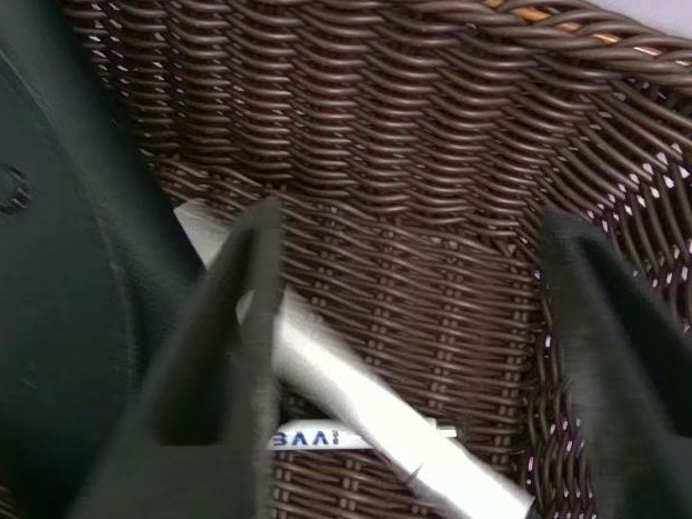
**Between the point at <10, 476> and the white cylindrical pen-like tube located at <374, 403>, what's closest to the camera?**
Going with the point at <10, 476>.

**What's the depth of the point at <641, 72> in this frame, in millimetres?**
Estimated at 191 millimetres.

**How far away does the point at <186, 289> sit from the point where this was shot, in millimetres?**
178 millimetres from the camera.

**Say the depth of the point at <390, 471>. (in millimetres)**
The depth is 237 millimetres.

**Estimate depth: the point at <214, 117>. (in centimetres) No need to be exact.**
It's about 25 centimetres away.

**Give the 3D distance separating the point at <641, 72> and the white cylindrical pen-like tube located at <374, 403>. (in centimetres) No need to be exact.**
About 13 centimetres.

